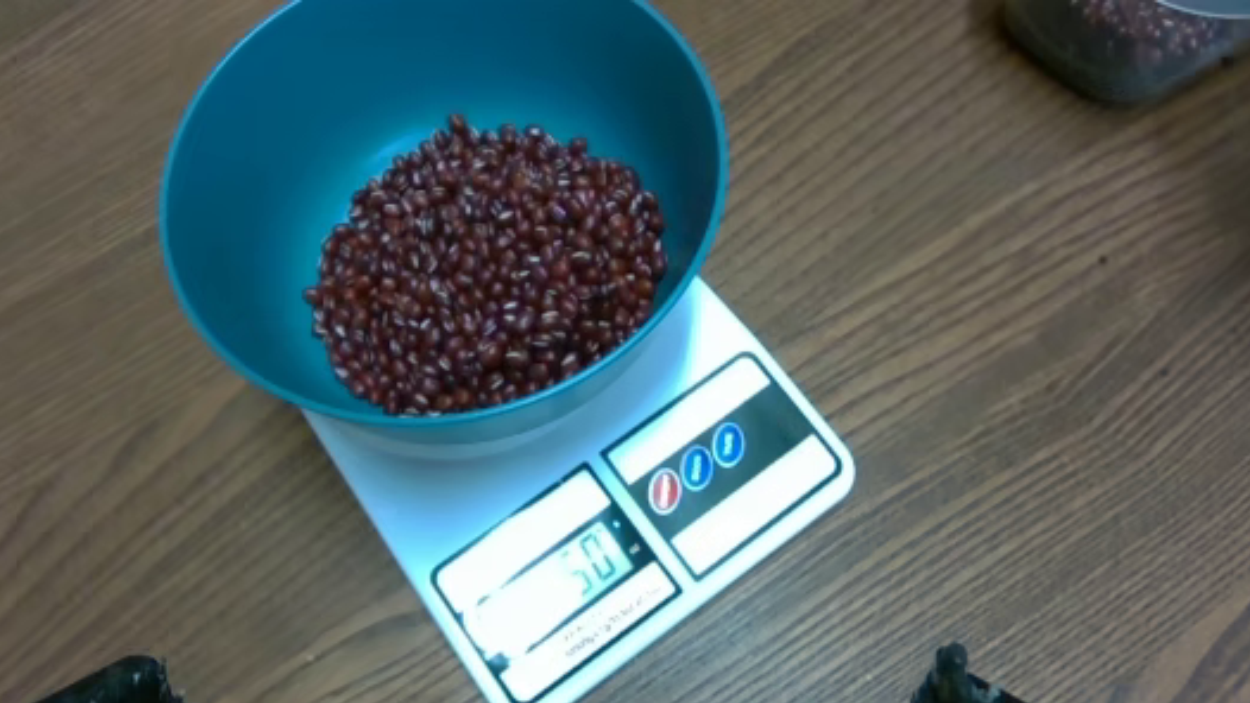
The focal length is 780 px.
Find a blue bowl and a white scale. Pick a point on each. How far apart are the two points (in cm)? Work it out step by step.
Blue bowl: pixel (350, 74), depth ≈ 27.5 cm
White scale: pixel (566, 533), depth ≈ 26.7 cm
Difference in the image plane ≈ 18.0 cm
Depth difference = 27.5 − 26.7 = 0.8 cm
Straight-line distance = √(difference in the image plane² + depth difference²) = √(18.0² + 0.8²) = 18.0 cm
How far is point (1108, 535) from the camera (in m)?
0.271
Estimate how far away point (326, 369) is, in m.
0.267
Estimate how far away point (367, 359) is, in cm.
26.6
